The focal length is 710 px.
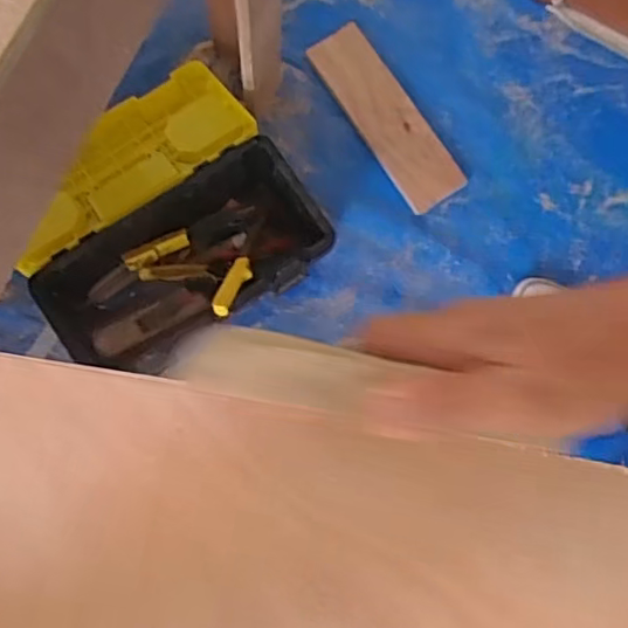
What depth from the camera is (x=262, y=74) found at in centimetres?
104.2

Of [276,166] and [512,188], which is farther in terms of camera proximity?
[512,188]

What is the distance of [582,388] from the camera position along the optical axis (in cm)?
30.1

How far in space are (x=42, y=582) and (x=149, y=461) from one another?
7.2 centimetres

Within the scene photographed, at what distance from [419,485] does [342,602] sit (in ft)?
0.208

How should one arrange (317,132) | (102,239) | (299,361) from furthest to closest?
(317,132)
(102,239)
(299,361)

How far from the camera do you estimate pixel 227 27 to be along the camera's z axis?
1125 mm

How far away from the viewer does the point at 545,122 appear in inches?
47.32

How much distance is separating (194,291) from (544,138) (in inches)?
25.18

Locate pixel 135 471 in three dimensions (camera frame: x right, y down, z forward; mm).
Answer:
(-84, 74, 331)

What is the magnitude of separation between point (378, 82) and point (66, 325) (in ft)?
2.065

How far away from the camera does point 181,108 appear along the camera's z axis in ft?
3.673

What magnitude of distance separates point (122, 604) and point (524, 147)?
105.4 cm

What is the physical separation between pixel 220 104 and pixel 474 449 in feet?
3.027

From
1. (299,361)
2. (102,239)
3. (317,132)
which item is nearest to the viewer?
(299,361)

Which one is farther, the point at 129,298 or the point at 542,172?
the point at 542,172

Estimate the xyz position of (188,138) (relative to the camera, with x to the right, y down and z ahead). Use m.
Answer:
(-0.202, -0.283, 1.144)

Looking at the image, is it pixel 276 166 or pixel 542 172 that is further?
pixel 542 172

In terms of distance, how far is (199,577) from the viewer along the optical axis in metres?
0.324

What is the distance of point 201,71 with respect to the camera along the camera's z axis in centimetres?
110.0

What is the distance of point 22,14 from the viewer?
16.49 inches

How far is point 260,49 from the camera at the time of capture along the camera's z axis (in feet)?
3.279

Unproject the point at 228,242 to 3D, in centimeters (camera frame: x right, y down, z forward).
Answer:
(-13.1, -10.9, 108.4)
